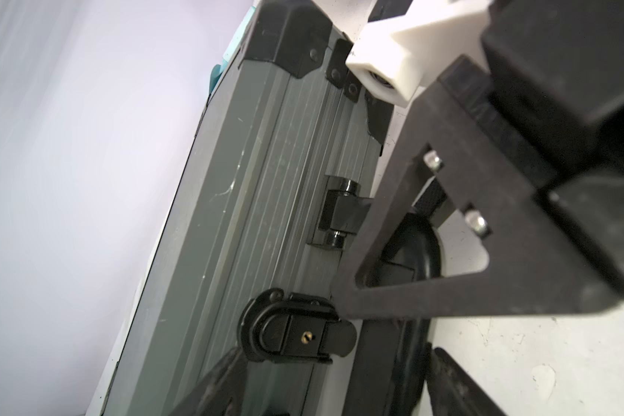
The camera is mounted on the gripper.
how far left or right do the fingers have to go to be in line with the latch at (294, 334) It's 2.2 centimetres to the left.
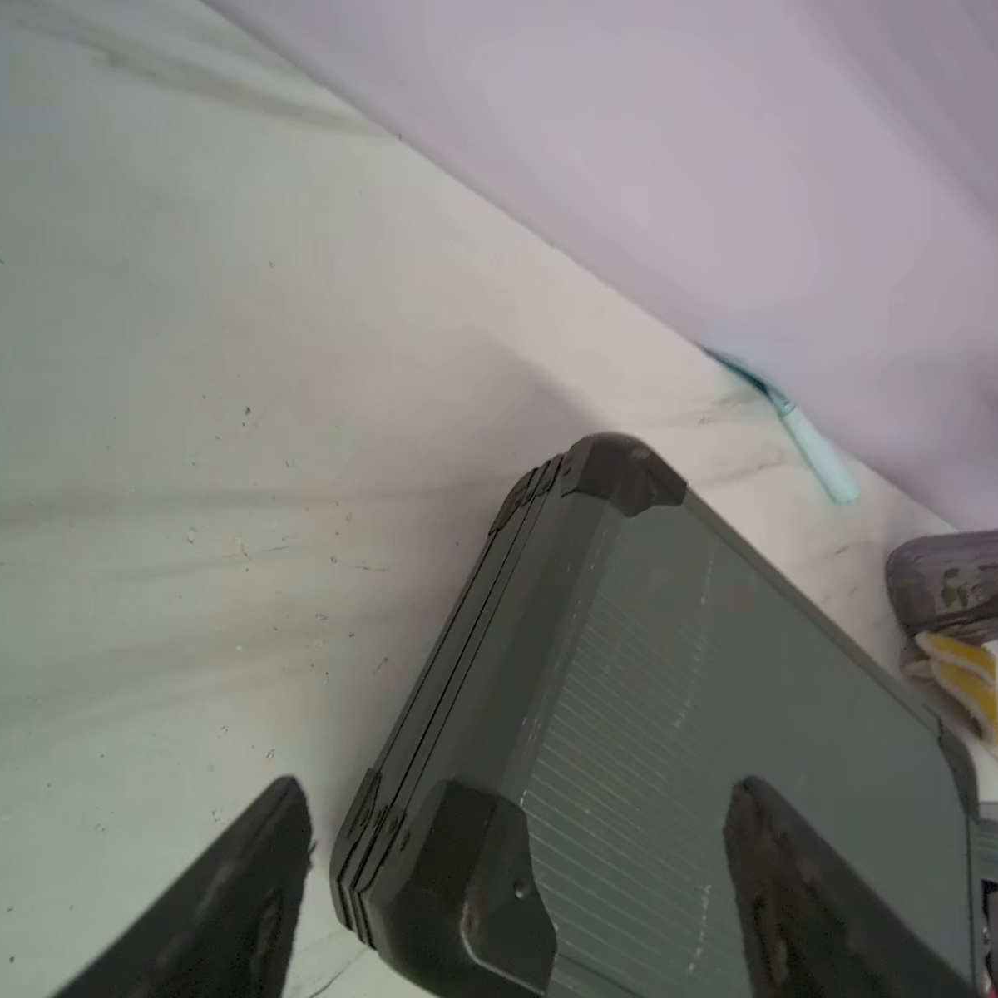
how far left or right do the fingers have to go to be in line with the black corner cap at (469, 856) It's 1.9 centimetres to the left.
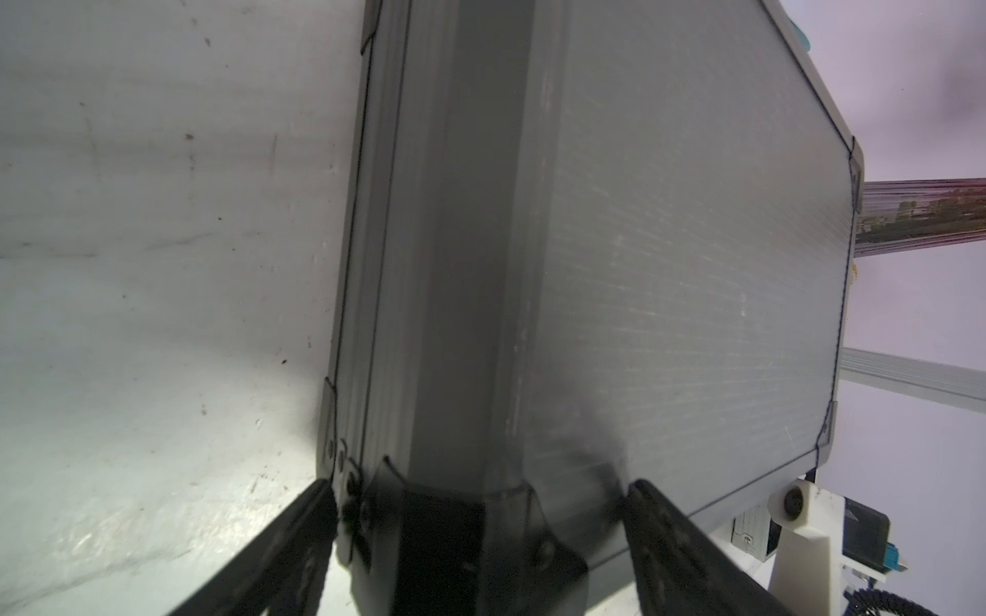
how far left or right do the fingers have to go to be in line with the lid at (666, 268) It's 5.4 centimetres to the right.
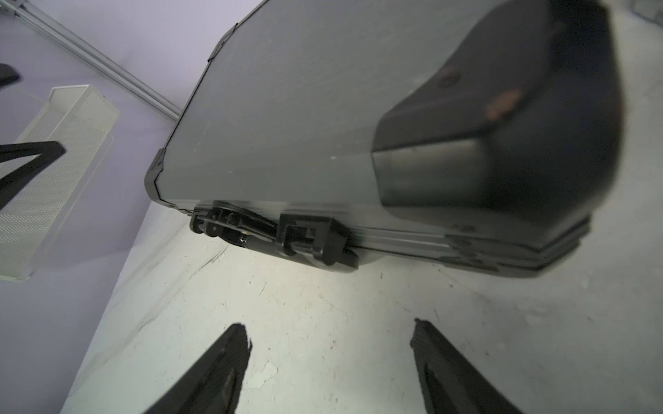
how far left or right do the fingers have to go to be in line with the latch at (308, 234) It's 1.0 centimetres to the left.
